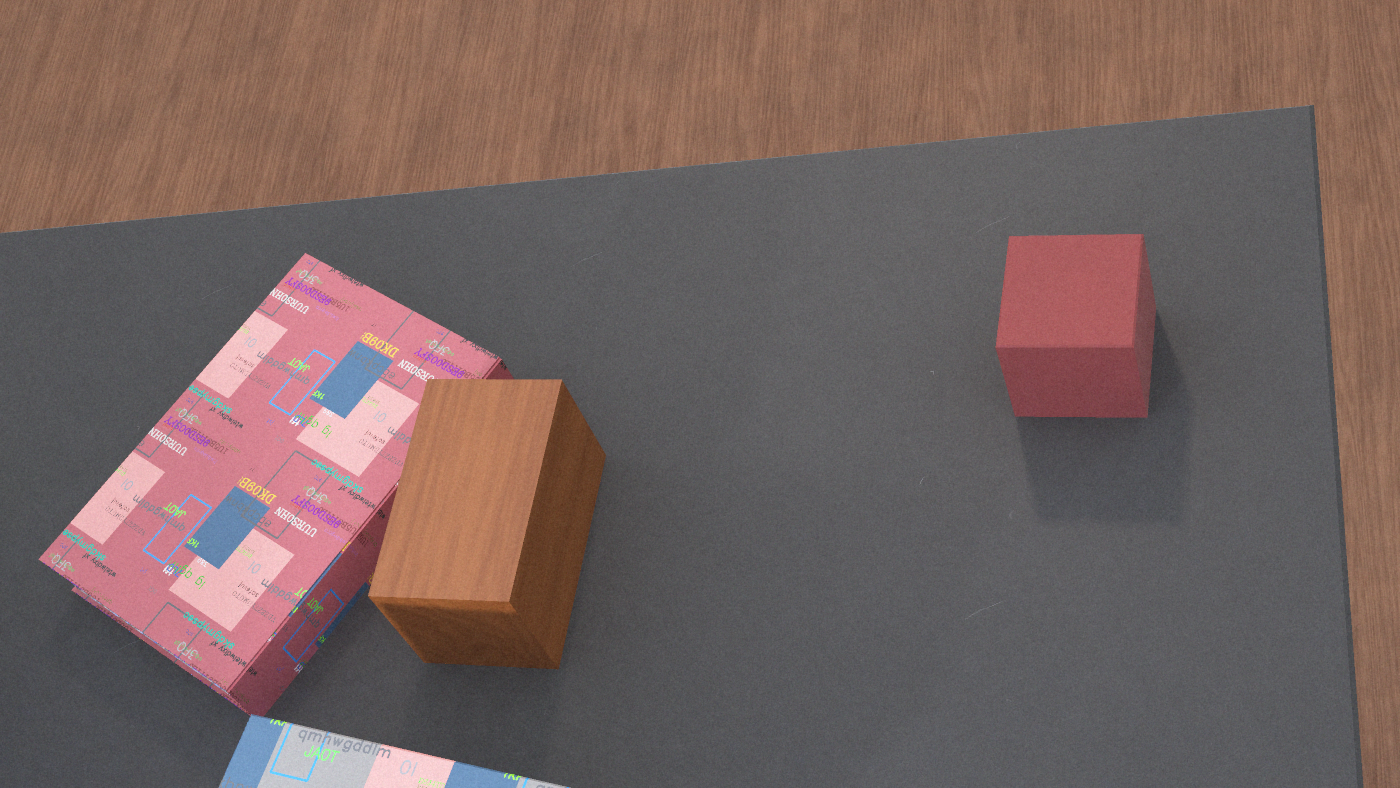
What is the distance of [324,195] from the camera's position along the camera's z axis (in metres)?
2.109

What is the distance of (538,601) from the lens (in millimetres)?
852

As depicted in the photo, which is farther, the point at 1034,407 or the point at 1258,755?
the point at 1034,407

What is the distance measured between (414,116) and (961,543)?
1.370 metres

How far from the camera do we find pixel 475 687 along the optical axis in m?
0.878

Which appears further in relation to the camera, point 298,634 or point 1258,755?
point 298,634

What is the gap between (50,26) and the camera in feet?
7.692

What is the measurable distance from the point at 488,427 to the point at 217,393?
151mm

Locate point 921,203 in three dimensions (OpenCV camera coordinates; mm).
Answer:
(94, -81, 947)

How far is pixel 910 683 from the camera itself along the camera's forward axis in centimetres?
82.9

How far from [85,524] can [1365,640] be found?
100.0 cm

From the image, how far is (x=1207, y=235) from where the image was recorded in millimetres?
900

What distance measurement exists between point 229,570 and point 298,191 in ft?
4.135

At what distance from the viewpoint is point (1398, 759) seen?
1549 mm

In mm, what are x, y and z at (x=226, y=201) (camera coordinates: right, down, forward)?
(-454, -185, 2139)

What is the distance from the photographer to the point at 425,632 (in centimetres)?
86.4

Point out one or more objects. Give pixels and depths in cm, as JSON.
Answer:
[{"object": "cube", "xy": [1077, 325], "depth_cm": 83.2}, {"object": "book", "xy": [266, 485], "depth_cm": 92.2}]
